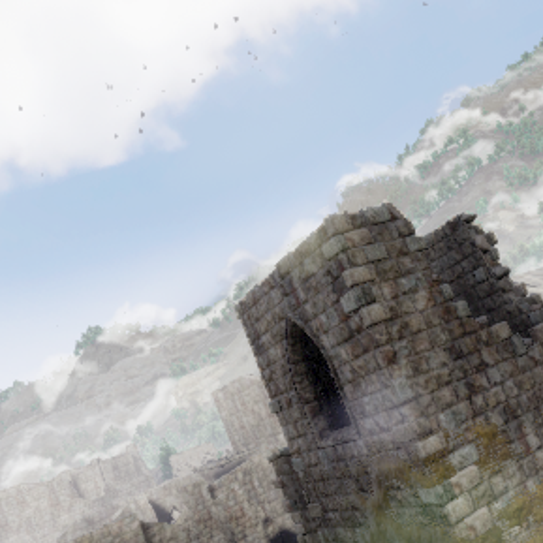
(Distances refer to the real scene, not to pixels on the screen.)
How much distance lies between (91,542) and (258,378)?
2125cm

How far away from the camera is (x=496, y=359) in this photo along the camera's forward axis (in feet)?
41.9

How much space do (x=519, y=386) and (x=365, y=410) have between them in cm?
353

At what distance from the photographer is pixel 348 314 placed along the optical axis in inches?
492

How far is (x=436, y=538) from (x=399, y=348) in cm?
389

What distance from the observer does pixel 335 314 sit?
13.0 m

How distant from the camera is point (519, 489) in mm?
11763

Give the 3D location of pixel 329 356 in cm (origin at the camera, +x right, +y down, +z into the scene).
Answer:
(140, 202, 1353)

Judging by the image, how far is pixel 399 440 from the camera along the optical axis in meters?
11.8

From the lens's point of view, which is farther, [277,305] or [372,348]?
[277,305]

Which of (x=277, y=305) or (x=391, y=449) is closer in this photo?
(x=391, y=449)

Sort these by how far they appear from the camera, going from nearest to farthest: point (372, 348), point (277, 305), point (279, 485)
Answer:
1. point (372, 348)
2. point (277, 305)
3. point (279, 485)

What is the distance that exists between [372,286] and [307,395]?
13.6ft

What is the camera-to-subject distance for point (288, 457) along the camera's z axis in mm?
19795

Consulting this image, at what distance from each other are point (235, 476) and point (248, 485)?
40.5 inches

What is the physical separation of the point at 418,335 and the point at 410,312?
501 mm

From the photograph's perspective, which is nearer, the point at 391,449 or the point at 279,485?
the point at 391,449

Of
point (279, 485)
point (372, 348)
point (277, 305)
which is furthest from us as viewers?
point (279, 485)

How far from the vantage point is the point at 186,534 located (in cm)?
2924

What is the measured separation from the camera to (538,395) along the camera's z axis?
12866mm

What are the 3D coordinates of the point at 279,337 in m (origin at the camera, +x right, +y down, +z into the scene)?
(0.28, 1.81, 15.54)

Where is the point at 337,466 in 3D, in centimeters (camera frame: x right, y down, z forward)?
(168, 490, 1435)

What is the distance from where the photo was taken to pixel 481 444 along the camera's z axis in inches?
464
